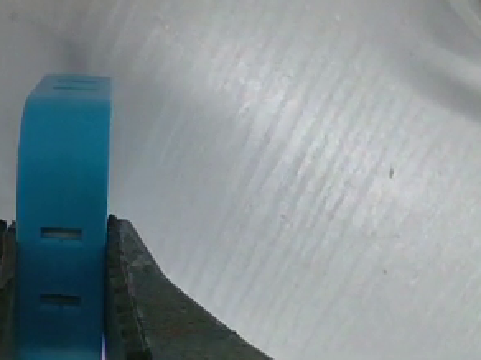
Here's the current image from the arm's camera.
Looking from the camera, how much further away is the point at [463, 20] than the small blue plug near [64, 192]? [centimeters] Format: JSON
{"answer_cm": 7.5}

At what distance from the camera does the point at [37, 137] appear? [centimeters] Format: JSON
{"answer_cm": 12.5}

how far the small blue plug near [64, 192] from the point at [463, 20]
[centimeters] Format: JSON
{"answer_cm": 12.3}

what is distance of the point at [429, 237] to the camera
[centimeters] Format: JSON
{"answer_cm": 21.5}

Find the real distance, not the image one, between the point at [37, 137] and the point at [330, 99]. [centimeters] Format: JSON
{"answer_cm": 9.8}

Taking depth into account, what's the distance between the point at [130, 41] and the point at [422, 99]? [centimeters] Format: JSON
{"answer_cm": 7.9}

